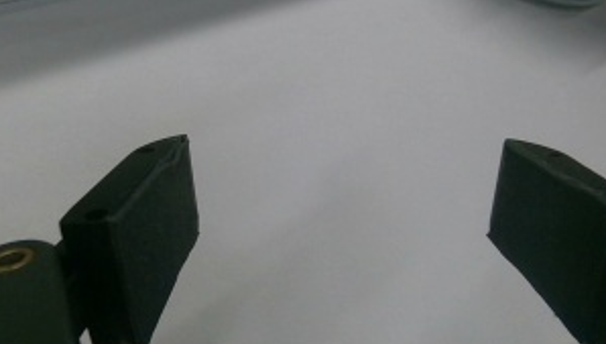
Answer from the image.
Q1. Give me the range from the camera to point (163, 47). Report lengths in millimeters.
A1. 202 mm

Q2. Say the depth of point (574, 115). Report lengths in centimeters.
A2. 23.5 cm

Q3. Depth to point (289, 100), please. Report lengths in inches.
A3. 7.8 in

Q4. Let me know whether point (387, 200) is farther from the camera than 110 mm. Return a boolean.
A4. true

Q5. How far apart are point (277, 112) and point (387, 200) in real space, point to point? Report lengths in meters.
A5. 0.061 m

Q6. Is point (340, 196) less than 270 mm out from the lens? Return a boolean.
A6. true

